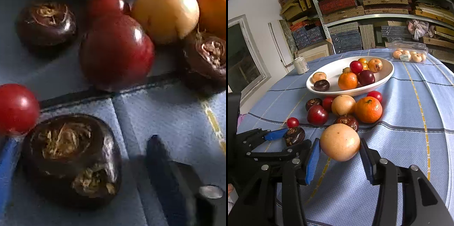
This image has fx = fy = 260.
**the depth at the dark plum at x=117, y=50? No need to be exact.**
Approximately 124 millimeters

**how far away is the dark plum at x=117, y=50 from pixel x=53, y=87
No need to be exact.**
Approximately 46 millimeters

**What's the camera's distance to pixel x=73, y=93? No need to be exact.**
Approximately 147 millimeters

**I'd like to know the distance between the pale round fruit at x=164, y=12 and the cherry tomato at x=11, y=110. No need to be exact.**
Approximately 102 millimeters

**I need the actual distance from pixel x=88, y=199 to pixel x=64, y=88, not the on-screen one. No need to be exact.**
Approximately 70 millimeters

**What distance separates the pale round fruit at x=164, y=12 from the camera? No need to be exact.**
Approximately 146 millimeters

